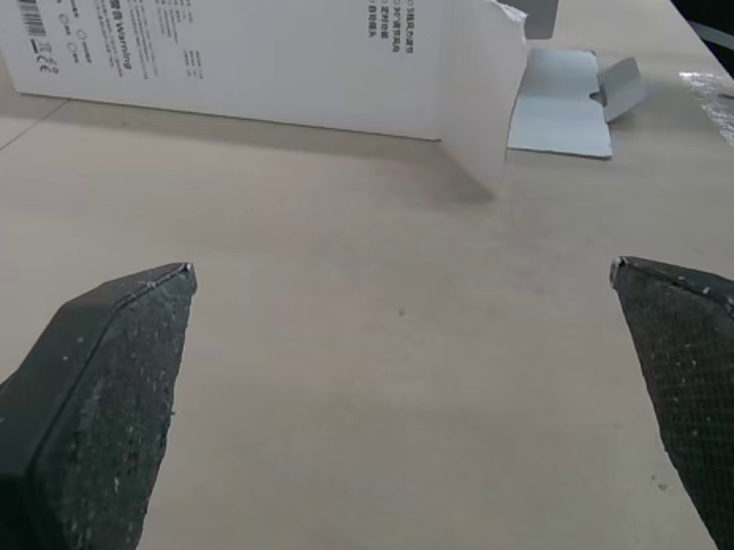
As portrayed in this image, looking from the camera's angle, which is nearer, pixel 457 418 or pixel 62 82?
pixel 457 418

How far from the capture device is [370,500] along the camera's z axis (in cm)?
15.4

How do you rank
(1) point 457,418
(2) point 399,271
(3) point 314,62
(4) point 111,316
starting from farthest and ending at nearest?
(3) point 314,62
(2) point 399,271
(1) point 457,418
(4) point 111,316

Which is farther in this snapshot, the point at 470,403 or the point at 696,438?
the point at 470,403

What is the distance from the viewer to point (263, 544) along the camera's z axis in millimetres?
143

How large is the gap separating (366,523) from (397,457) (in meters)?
0.020

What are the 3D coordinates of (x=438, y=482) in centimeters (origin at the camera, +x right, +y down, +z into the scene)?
(1.8, 5.2, 15.8)

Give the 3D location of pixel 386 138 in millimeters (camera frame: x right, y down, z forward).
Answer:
(10, -71, 315)

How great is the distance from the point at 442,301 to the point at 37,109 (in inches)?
10.11

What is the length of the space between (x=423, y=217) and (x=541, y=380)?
0.094 m

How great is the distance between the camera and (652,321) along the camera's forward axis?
92 mm

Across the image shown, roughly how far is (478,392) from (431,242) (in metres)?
0.076

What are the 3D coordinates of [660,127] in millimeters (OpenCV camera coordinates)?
(158, -80, 329)

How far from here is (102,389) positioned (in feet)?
0.224

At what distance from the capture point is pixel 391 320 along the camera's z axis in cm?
20.6

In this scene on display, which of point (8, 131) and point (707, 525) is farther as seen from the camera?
point (8, 131)

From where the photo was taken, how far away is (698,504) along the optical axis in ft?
0.263

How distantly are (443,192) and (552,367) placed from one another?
0.353 feet

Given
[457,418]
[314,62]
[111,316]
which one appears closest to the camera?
[111,316]

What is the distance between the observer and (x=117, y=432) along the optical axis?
2.82 inches

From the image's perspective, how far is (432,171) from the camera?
28.8 centimetres

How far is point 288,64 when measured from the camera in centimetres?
30.0

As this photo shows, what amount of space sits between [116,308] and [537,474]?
12.1cm
